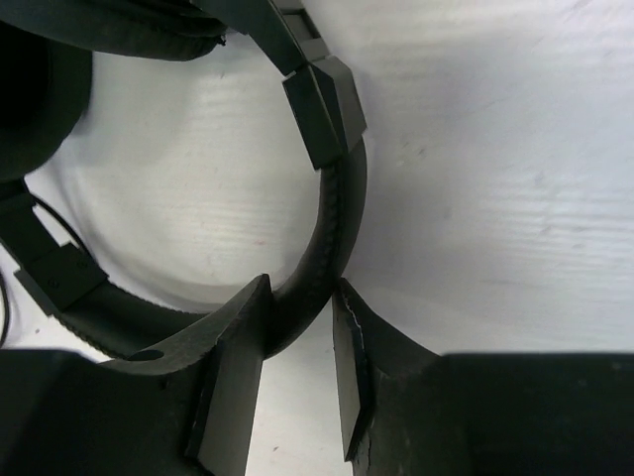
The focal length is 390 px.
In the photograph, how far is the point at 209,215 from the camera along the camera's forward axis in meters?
0.17

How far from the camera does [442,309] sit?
15.1 cm

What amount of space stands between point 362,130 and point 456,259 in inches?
2.34

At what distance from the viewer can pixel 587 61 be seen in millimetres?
111

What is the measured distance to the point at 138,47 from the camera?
4.73 inches

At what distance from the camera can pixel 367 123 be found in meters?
0.14

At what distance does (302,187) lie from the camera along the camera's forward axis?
0.15 metres

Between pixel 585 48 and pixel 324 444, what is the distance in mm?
196

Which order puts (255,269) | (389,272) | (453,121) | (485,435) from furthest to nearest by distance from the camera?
(255,269) > (389,272) > (453,121) > (485,435)

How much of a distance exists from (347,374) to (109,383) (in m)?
0.07

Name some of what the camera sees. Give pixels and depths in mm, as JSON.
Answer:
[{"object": "headband", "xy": [335, 223], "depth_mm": 122}]

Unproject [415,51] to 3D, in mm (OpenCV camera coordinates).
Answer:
(32, -62, 124)

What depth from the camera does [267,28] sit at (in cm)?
10.5

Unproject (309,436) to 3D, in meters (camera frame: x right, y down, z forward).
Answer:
(-0.004, 0.099, 0.199)

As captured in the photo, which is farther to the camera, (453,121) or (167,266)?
(167,266)

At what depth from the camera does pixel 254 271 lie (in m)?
0.17

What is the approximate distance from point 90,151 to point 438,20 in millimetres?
161

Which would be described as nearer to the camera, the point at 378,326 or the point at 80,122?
the point at 378,326
